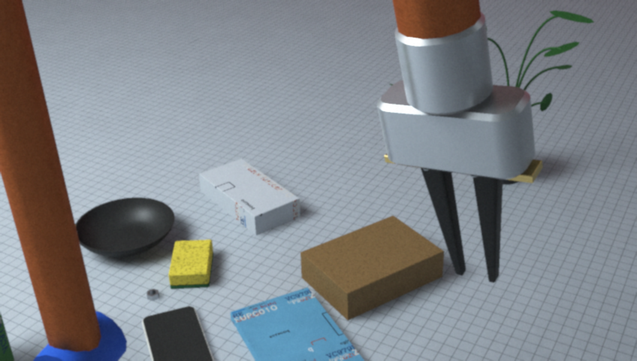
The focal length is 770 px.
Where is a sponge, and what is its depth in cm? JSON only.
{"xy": [191, 264], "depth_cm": 113.9}
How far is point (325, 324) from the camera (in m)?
1.035
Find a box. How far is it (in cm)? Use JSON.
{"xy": [371, 266], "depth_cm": 108.9}
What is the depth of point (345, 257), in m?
1.109
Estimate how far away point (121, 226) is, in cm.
127.6
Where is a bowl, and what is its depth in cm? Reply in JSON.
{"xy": [125, 226], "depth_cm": 127.6}
